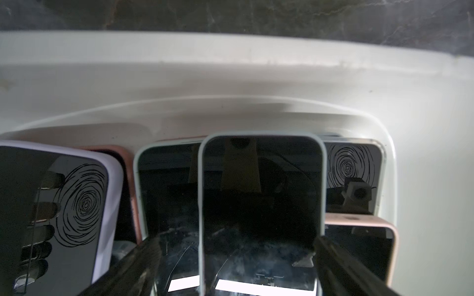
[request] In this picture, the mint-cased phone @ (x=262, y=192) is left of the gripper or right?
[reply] right
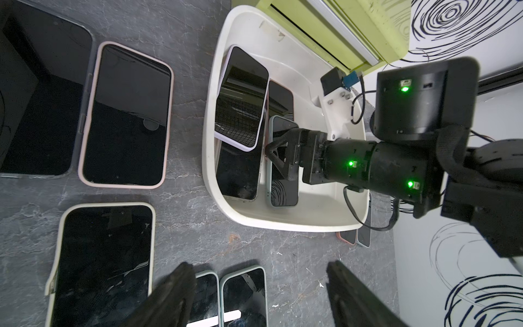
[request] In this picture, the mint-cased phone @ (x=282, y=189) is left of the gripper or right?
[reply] right
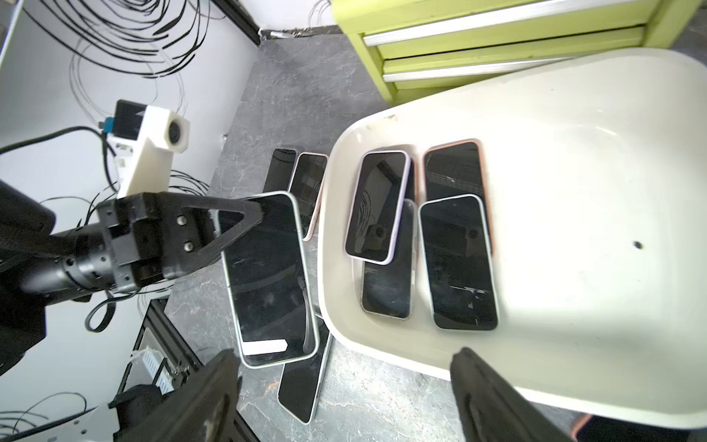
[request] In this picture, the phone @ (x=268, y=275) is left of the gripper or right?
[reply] left
